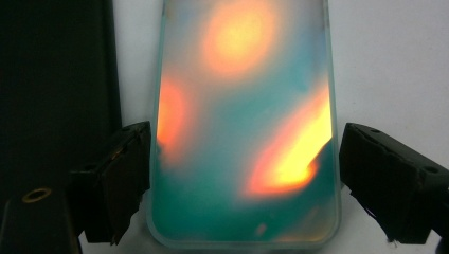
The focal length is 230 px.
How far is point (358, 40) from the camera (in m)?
0.111
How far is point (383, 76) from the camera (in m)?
0.108
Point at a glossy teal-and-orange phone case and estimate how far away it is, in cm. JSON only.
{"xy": [244, 127], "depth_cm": 8.5}
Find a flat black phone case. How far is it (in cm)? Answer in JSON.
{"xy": [52, 79], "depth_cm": 9.5}
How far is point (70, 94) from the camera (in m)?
0.094
